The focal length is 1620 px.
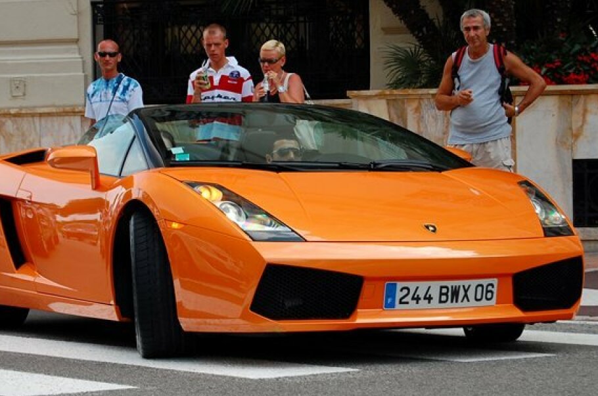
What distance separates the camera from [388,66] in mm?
16450

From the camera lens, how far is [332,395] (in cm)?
603

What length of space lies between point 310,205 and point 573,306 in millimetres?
1307

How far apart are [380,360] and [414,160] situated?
52.2 inches

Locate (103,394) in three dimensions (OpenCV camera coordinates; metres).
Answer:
(-0.75, 0.75, 6.20)

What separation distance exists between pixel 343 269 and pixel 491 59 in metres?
4.24

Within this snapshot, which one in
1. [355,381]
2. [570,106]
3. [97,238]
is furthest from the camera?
[570,106]

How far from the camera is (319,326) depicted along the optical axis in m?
6.79

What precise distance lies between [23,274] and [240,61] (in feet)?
31.1

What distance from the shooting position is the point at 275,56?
36.4ft

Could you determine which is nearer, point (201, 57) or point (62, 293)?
point (62, 293)

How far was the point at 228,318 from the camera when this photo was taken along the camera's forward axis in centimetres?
685

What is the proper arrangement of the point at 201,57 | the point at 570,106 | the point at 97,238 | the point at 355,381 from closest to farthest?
the point at 355,381 → the point at 97,238 → the point at 570,106 → the point at 201,57

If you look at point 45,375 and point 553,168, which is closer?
point 45,375

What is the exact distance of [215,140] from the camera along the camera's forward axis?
785 cm

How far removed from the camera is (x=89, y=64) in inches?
707

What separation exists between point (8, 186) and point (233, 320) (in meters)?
2.68

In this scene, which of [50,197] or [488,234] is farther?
[50,197]

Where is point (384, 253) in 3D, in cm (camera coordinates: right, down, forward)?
(36, 23, 682)

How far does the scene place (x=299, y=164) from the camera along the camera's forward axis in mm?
7665

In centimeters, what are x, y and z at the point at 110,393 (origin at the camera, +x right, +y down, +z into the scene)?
(-73, 75, 623)

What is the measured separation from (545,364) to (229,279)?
4.52ft

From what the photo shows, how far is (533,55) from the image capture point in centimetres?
1497
